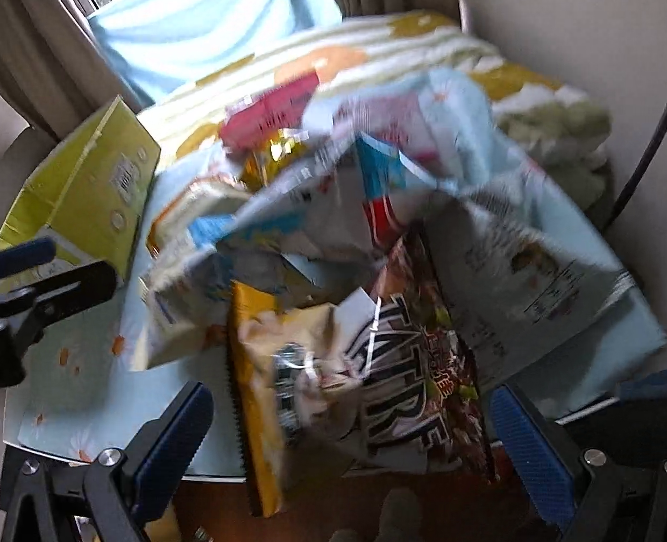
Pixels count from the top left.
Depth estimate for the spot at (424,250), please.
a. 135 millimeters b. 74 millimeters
a.

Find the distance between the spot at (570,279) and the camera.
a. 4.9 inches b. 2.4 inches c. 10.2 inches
a.

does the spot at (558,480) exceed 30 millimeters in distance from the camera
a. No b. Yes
b.

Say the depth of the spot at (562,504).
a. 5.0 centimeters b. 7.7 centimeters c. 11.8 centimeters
a.

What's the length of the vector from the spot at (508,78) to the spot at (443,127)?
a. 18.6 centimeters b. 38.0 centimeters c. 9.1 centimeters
b.

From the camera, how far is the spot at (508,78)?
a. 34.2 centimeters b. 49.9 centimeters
b.

